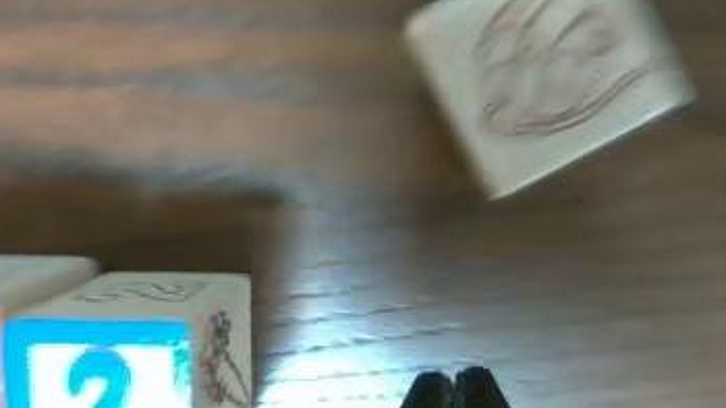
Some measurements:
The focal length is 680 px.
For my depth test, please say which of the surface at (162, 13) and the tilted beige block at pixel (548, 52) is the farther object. the surface at (162, 13)
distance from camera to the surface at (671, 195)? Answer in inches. approximately 4.8 in
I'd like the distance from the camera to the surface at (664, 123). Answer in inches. approximately 4.7 in
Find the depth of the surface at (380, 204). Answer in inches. approximately 5.1 in
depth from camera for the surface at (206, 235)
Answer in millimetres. approximately 136 mm
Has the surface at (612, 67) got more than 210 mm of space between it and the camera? no
